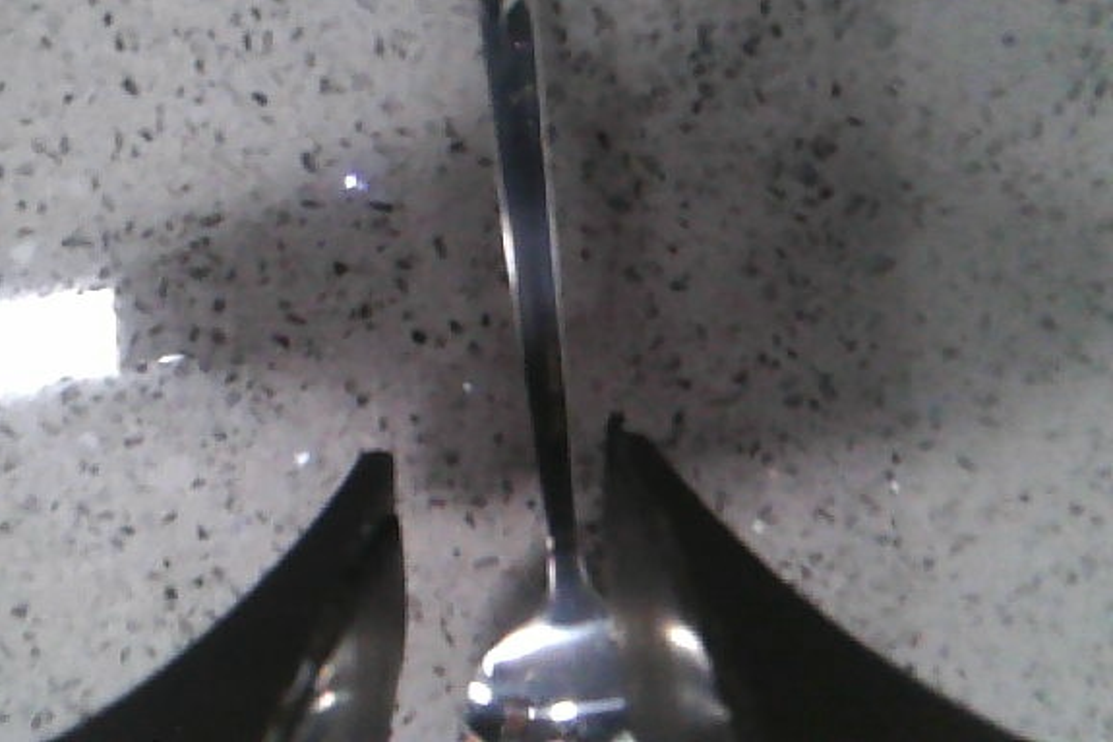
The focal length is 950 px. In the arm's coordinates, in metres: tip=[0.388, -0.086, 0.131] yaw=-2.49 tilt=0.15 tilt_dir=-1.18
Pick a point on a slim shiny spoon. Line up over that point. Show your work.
Slim shiny spoon: pixel (531, 299)
Spot straight below the gripper: (503, 439)
Error right in the picture ~ 0.004 m
Error up in the picture ~ 0.021 m
Picture right, in the arm's axes = (cos(yaw), sin(yaw)) = (cos(-2.49), sin(-2.49)) = (-0.795, -0.606)
Picture up, in the arm's axes = (-sin(yaw), cos(yaw)) = (0.606, -0.795)
Move = error right * picture right + error up * picture up = 0.004 * (-0.795, -0.606) + 0.021 * (0.606, -0.795) = (0.010, -0.019) m
Target = tip + move = (0.388, -0.086) + (0.010, -0.019) = (0.398, -0.105) m
Distance to move = sqrt(0.010**2 + (-0.019)**2) = 0.021 m
Lined up already (within 0.02 m)? 0.021 >= 0.02, so no
